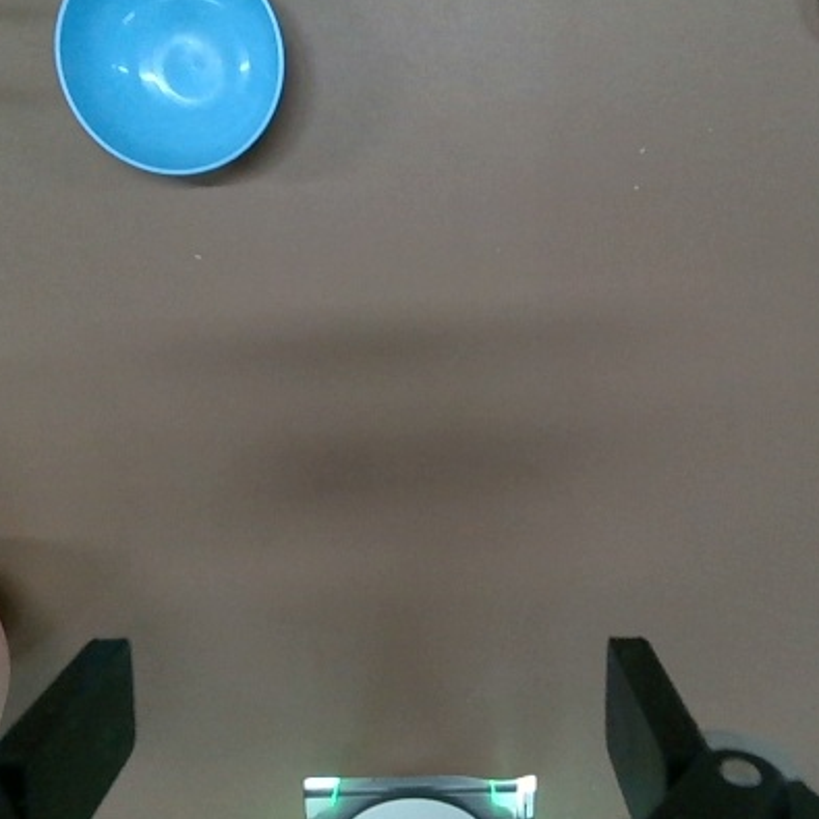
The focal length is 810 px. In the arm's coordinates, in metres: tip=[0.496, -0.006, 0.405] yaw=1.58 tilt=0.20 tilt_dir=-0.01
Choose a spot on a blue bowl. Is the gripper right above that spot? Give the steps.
Blue bowl: at (171, 40)
Going straight down, the gripper lands at: (409, 273)
Error right in the picture ≈ -0.146 m
Error up in the picture ≈ 0.154 m
Picture right, in the arm's axes = (cos(yaw), sin(yaw)) = (cos(1.58), sin(1.58)) = (-0.009, 1.000)
Picture up, in the arm's axes = (-sin(yaw), cos(yaw)) = (-1.000, -0.009)
Move = error right * picture right + error up * picture up = -0.146 * (-0.009, 1.000) + 0.154 * (-1.000, -0.009) = (-0.153, -0.147) m
Goal = tip + move = (0.496, -0.006) + (-0.153, -0.147) = (0.343, -0.153) m
Distance to move = sqrt((-0.153)^2 + (-0.147)^2) = 0.212 m
Lined up (within 0.02 m)? 0.212 >= 0.02, so no
